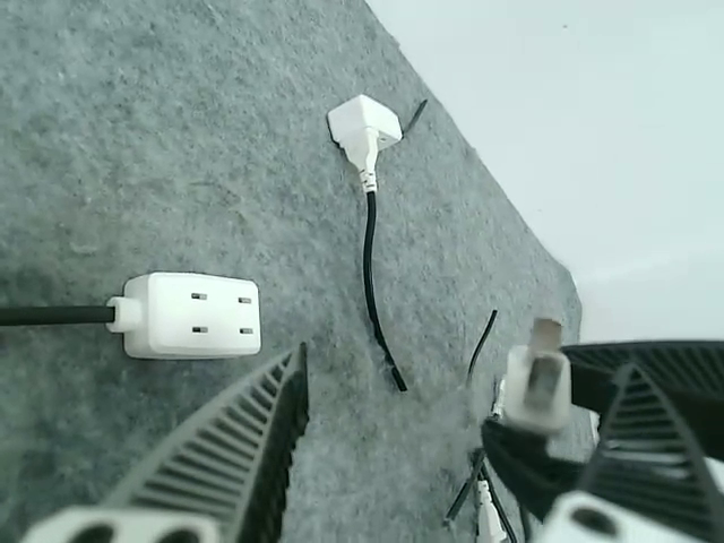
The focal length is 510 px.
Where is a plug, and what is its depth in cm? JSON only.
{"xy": [172, 316], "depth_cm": 17.2}
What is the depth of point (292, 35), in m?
0.316
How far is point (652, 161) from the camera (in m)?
0.544
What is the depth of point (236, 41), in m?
0.270
